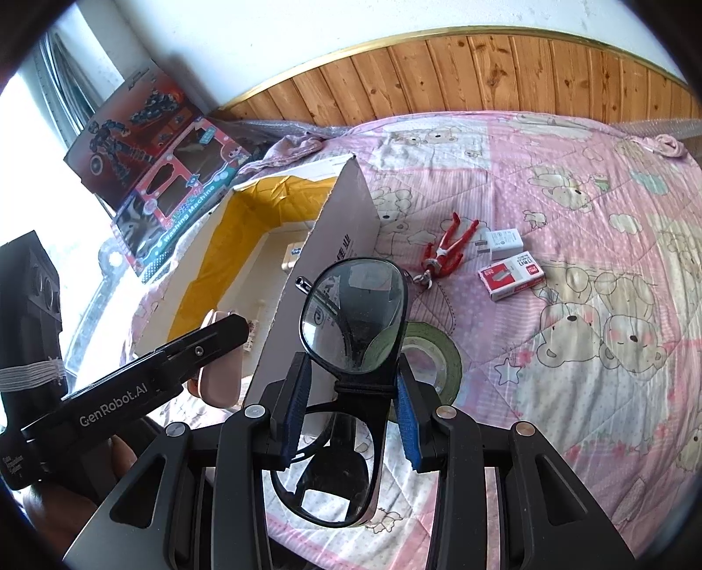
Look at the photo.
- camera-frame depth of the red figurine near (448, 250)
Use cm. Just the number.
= 30
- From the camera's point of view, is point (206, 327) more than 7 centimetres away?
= yes
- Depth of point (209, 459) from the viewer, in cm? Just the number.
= 6
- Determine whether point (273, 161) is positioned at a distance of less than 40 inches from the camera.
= yes
